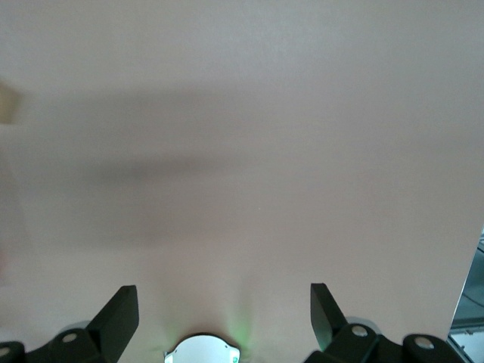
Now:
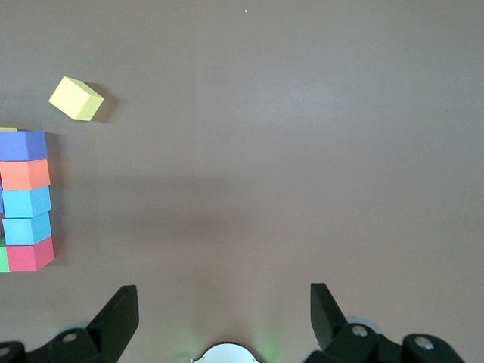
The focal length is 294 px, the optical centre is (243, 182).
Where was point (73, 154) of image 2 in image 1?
out of view
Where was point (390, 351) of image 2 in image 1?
on the gripper
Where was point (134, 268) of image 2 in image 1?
[86, 280]
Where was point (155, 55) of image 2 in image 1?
[54, 30]
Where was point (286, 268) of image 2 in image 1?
[252, 262]
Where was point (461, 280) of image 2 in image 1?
[428, 254]
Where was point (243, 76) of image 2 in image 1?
[176, 52]
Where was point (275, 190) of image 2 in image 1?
[232, 185]
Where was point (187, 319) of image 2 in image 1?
[154, 319]
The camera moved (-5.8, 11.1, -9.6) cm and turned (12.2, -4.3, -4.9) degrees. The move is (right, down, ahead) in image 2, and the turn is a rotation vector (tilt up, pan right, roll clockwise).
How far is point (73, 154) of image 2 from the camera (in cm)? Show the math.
Match in image 1: out of view, so can't triangulate
Depth by eye ≈ 65.4 cm
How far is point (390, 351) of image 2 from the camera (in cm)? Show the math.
Match in image 1: it moves with the camera, so can't triangulate
Depth by eye ≈ 10.0 cm
